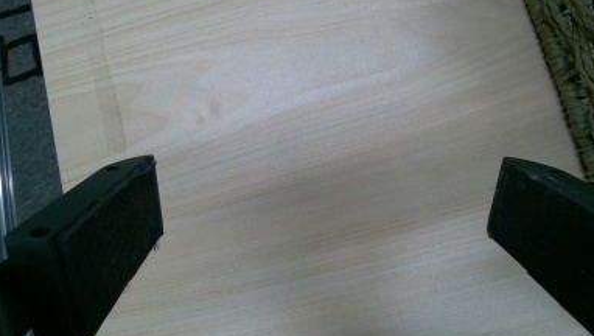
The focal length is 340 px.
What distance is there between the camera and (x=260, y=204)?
172 mm

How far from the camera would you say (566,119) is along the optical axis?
165 mm

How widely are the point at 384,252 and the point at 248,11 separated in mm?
147

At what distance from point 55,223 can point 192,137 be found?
0.120 metres

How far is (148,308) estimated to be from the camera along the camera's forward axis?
6.73 inches

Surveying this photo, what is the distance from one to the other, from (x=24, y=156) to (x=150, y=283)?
0.778 meters

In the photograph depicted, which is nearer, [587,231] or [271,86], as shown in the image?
[587,231]

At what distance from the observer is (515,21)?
0.566ft

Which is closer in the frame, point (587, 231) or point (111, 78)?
point (587, 231)

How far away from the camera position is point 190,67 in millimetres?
184

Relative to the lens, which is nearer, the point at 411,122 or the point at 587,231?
the point at 587,231

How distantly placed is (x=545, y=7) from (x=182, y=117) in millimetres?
191

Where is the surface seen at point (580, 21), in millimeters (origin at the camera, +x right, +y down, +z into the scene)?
(127, -66, 148)

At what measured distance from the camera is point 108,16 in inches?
7.57

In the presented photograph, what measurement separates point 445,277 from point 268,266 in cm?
8.6

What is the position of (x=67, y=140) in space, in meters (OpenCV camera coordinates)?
(-0.125, -0.015, 0.185)

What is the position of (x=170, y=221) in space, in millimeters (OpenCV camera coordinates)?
(-65, 28, 175)

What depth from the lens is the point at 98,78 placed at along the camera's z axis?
188 mm

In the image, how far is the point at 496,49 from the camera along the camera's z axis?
17.2cm

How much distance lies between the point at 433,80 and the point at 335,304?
4.85 inches

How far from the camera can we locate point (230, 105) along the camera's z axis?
18.0 centimetres
